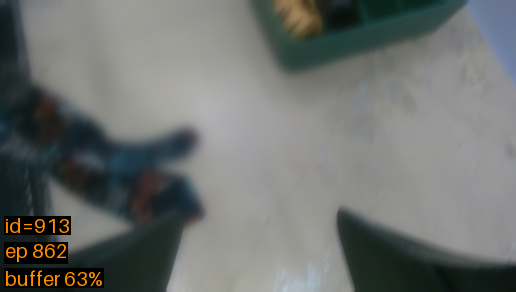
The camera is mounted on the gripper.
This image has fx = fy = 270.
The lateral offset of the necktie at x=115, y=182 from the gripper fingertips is 0.182 meters to the left.
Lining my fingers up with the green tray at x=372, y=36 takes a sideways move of 0.157 meters to the right.
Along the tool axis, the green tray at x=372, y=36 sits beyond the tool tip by 0.288 meters.
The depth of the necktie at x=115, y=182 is 0.332 meters.
